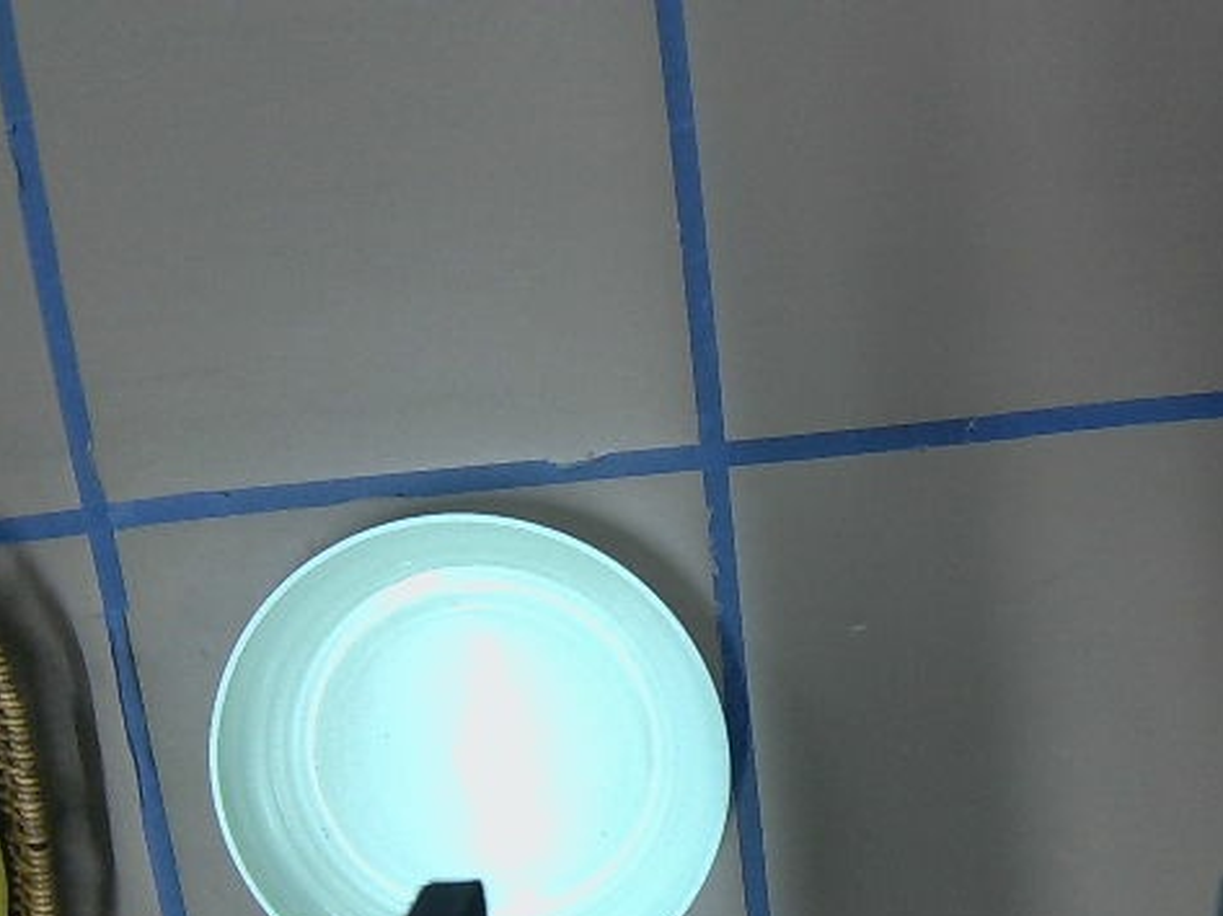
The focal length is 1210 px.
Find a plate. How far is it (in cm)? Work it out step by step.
Location: (458, 699)
Endpoints: (216, 709), (727, 804)
Apparent size = √((727 − 216)² + (804 − 709)²) = 520 px
Physical size ≈ 19.8 cm
Depth = focal length × physical size / apparent size = 1210 × 19.8 / 520 = 46.1 cm
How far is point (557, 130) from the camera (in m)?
0.439
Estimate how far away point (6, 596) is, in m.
0.466
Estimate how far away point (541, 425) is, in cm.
46.0
